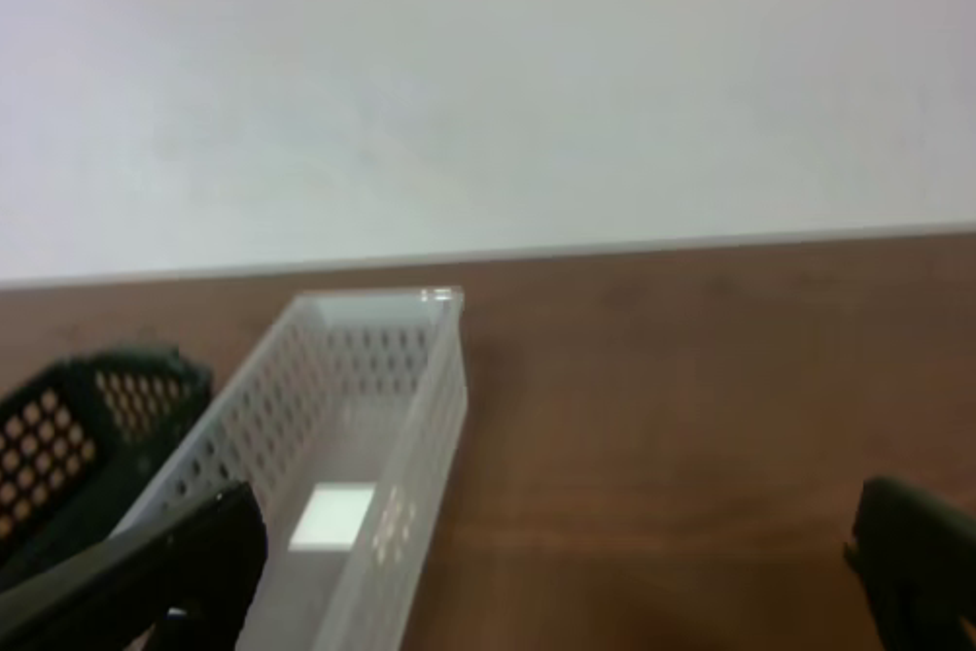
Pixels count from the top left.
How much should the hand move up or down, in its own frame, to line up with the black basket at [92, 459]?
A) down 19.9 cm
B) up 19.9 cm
A
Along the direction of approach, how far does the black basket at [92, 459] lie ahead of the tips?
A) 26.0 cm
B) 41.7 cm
A
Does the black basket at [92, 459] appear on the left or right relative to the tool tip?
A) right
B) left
B
